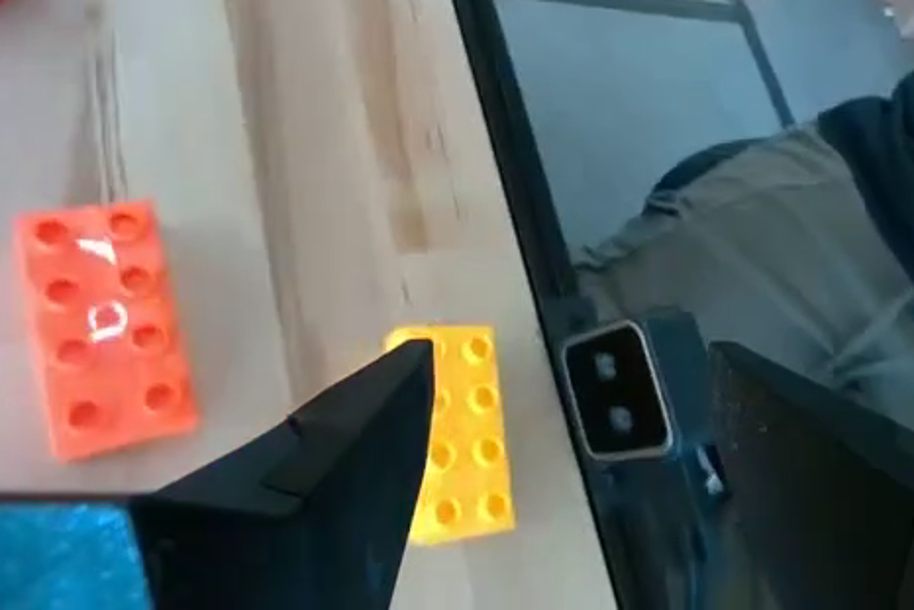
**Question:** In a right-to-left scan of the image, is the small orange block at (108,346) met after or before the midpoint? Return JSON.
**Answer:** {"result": "after"}

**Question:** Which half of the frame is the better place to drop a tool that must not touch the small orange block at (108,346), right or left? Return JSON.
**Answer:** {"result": "right"}

